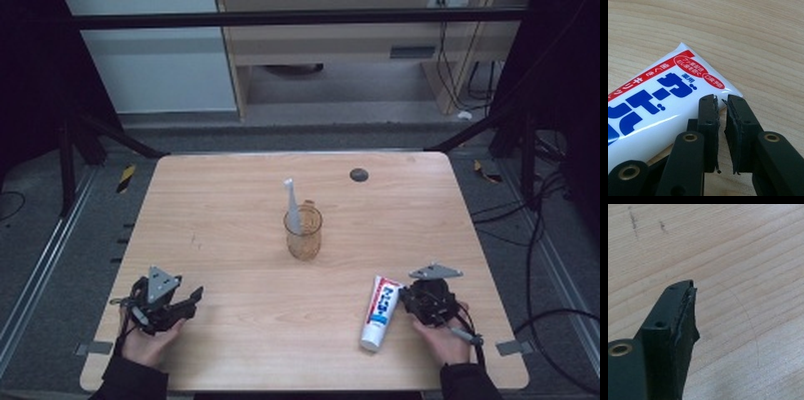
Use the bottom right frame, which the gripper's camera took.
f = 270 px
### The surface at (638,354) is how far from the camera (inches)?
2.7 inches

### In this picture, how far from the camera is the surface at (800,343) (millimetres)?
147 millimetres

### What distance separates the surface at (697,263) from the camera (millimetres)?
189 millimetres

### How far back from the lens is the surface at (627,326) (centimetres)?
17.3 centimetres

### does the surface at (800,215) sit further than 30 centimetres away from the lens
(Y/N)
N

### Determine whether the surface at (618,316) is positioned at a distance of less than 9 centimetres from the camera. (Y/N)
N

